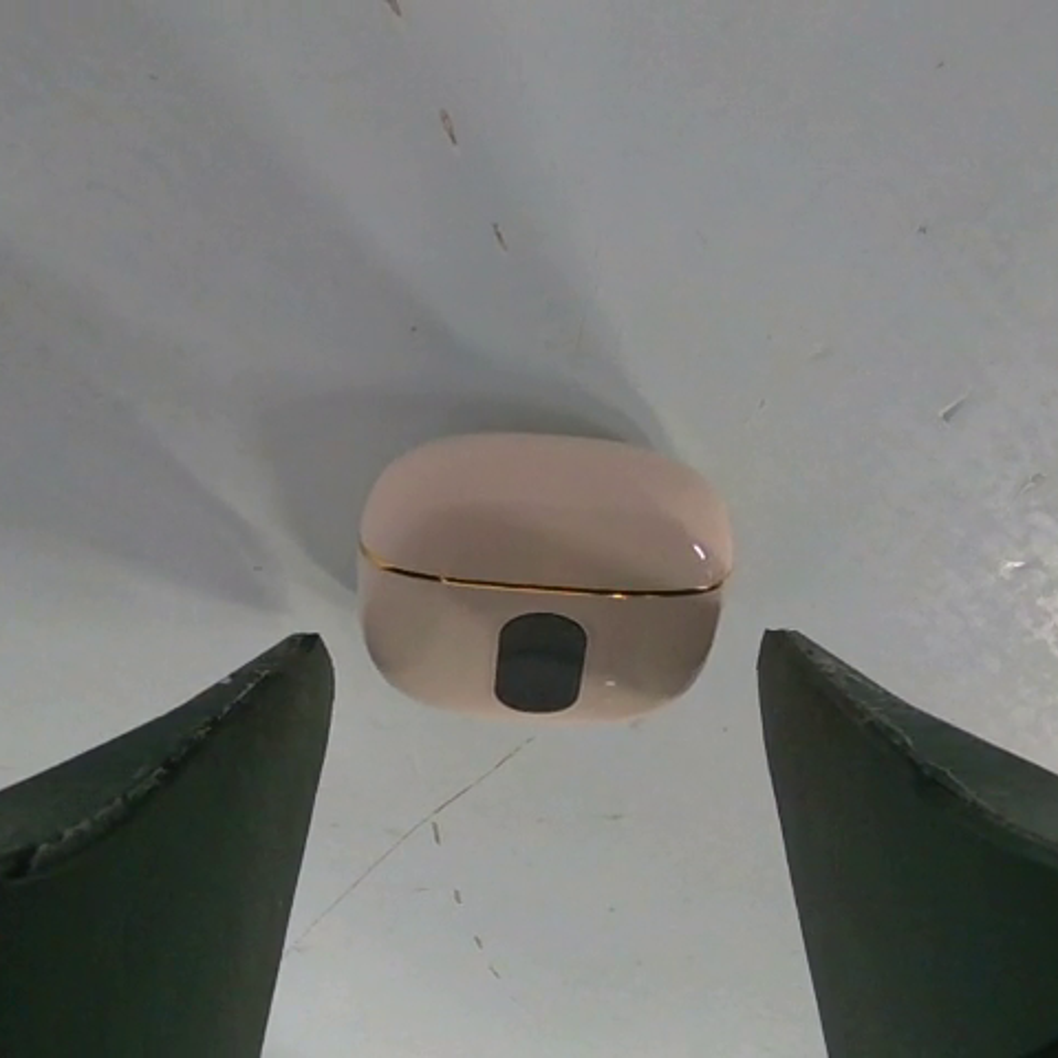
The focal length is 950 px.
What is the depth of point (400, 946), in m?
0.204
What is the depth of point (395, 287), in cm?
13.0
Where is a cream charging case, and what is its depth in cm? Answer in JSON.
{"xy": [547, 541], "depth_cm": 12.7}
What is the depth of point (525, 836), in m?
0.187
